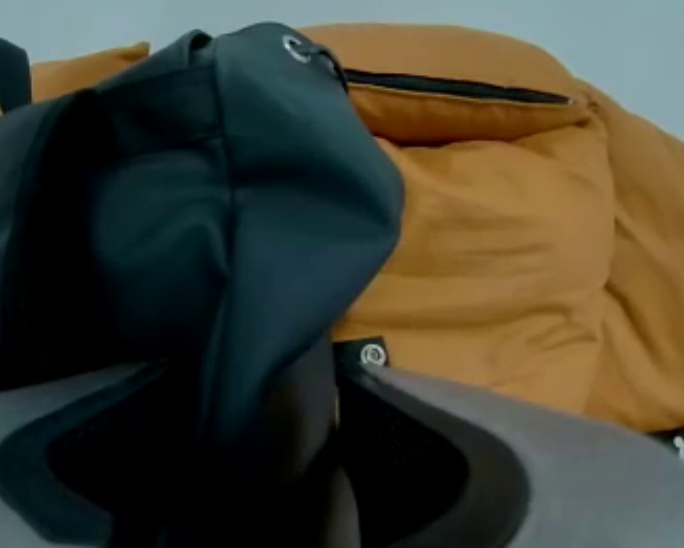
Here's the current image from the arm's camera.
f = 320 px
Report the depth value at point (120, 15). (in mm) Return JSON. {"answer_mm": 298}
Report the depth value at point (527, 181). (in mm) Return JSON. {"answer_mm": 232}
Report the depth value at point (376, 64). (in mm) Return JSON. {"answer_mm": 231}
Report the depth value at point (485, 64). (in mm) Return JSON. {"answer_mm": 240}
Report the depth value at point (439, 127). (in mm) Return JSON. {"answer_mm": 267}
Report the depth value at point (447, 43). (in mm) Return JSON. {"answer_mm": 245}
